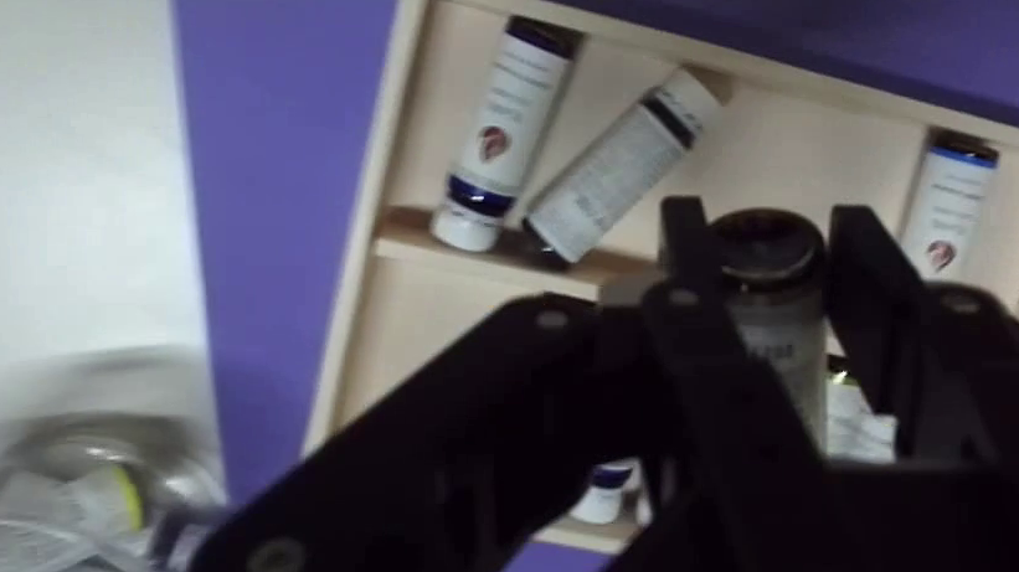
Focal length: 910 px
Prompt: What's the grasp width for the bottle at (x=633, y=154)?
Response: 2.5 centimeters

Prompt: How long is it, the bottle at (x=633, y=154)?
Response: 9.2 centimeters

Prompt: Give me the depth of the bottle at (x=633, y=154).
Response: 30.3 centimeters

